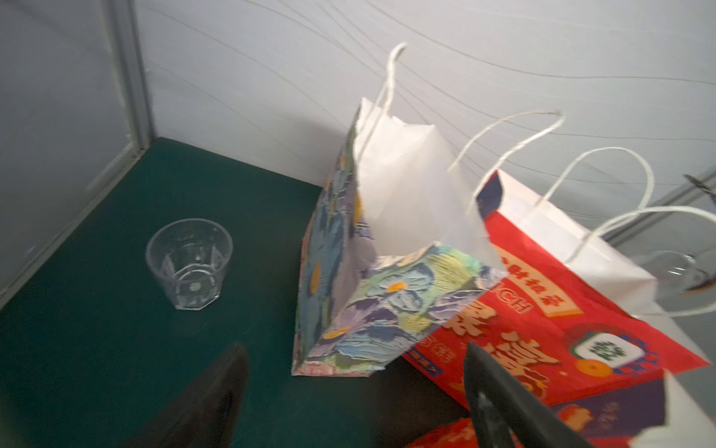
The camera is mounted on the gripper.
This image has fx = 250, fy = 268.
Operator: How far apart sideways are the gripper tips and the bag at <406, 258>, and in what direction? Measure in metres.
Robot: right by 0.034 m
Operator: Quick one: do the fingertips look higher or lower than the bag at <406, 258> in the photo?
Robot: lower
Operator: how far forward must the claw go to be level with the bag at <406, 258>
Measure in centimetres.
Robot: 7.2 cm
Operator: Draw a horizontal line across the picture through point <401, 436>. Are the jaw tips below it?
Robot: no
